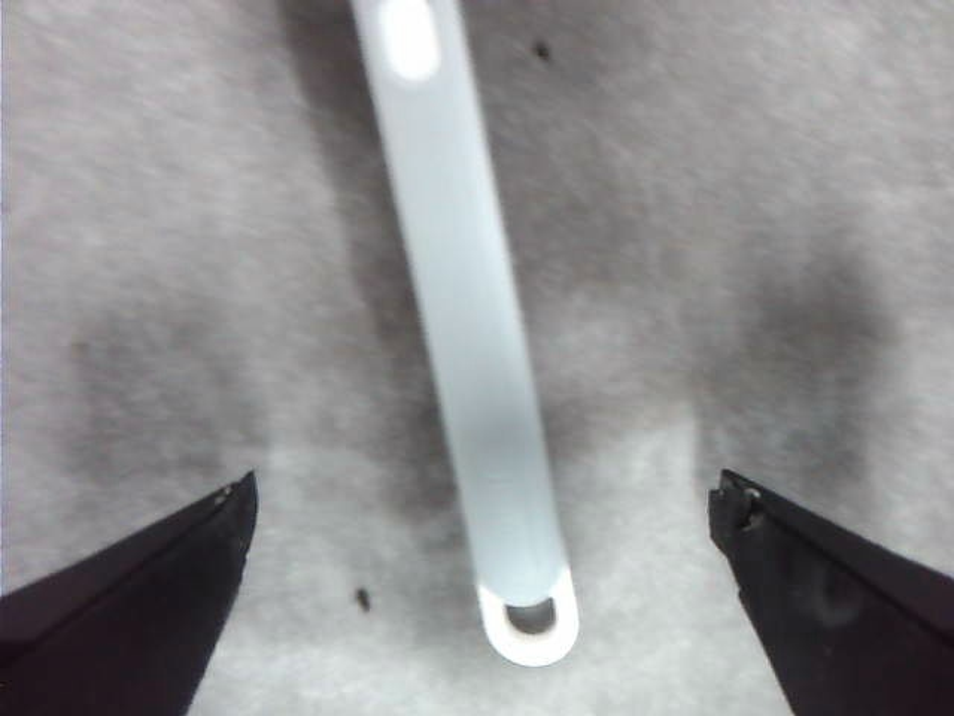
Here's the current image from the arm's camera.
Distance, please: fingertips to the grey handle at (455, 313). I need it in mm. Number only.
36

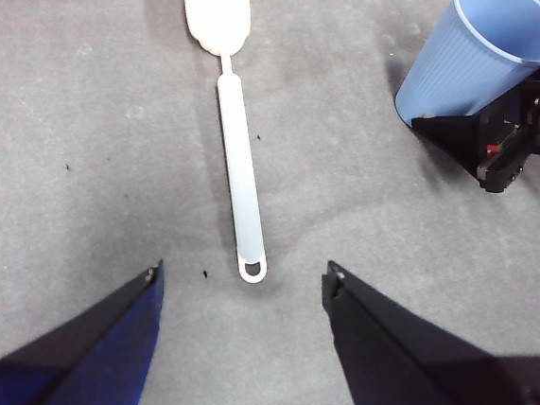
Distance, please: fingertips to the cup at (464, 57). I need it in mm. Number only.
251

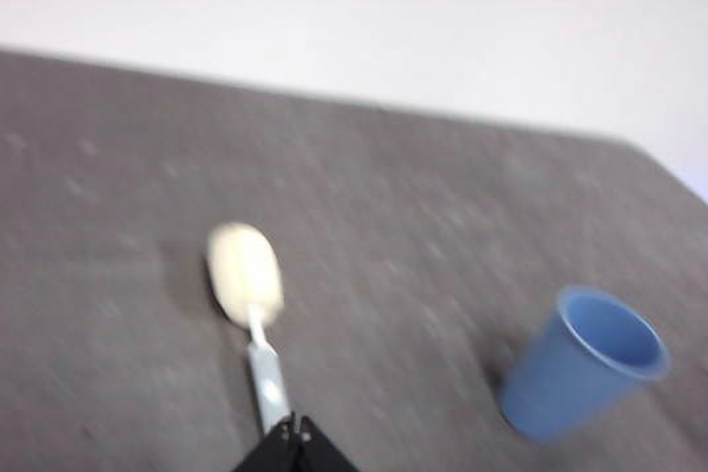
Distance, please: fingertips to the cup at (583, 364). I need it in mm. Number only.
331

